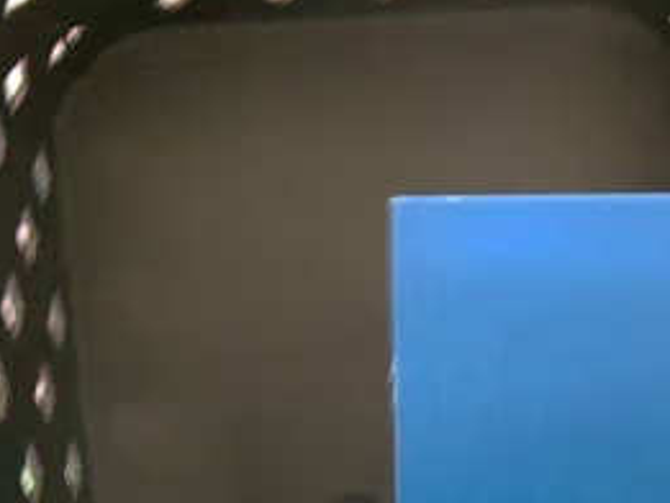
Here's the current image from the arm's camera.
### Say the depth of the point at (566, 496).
Somewhere near 3.4 inches.

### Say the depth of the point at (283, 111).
Somewhere near 7.5 inches.

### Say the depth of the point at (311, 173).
Somewhere near 7.4 inches.

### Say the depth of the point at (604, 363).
Somewhere near 3.4 inches.

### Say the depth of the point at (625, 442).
Somewhere near 3.3 inches.

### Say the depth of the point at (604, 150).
Somewhere near 7.6 inches.

